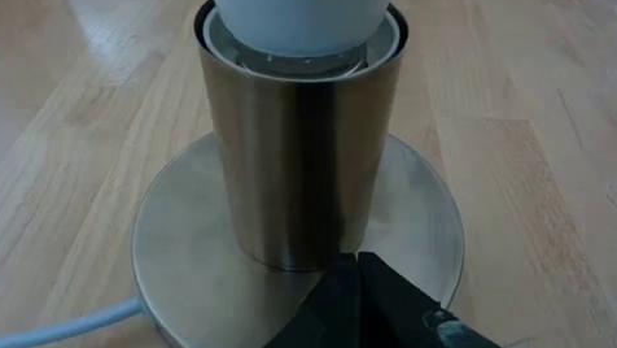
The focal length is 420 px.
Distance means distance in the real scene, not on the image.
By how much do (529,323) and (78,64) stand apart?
0.230m

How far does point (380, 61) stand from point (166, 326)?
0.286 ft

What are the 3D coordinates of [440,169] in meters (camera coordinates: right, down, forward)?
(0.053, -0.002, 0.168)

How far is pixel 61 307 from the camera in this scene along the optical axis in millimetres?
129

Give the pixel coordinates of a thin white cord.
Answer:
[18,342]

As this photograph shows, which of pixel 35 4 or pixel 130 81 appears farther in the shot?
pixel 35 4

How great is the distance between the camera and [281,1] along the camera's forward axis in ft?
0.235

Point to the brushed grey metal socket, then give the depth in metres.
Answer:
(300, 159), 0.092 metres

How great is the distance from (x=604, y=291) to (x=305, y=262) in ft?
0.323

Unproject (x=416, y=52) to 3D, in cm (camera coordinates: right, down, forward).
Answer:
(5.8, -6.5, 22.7)

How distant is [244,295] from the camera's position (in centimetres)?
11.8

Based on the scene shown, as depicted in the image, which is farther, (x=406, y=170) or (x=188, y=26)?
(x=188, y=26)

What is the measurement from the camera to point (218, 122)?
96mm

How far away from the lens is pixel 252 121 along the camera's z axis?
0.283 feet

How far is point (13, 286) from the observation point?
0.133 m

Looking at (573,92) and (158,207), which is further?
(573,92)

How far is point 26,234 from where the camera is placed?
0.147 m

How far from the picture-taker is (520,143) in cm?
17.9
